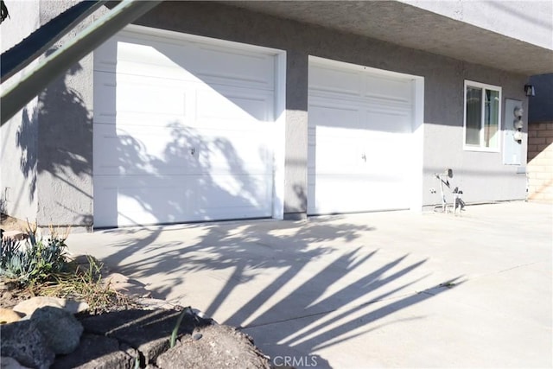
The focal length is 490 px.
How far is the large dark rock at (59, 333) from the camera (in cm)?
203.3
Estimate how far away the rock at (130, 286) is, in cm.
351.4
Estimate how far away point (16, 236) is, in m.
5.021
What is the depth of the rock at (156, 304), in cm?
303.2
